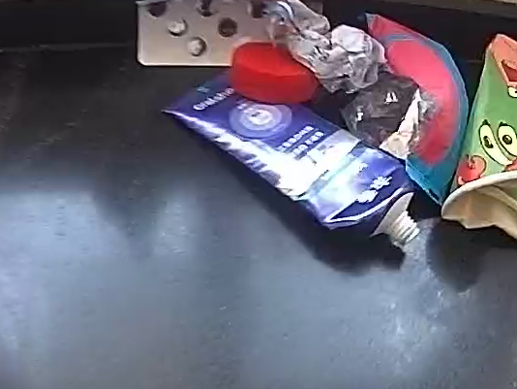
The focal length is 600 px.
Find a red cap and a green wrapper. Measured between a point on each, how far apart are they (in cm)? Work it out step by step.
Red cap: pixel (263, 70), depth ~ 29.3 cm
Green wrapper: pixel (516, 161), depth ~ 25.3 cm
Gap across the image ~ 12.7 cm
Depth gap = 29.3 - 25.3 = 4.0 cm
Distance = sqrt(gap across the image**2 + depth gap**2) = sqrt(12.7**2 + 4.0**2) = 13.3 cm
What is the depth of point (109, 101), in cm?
31.2
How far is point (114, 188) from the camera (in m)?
0.281
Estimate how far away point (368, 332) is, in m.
0.252
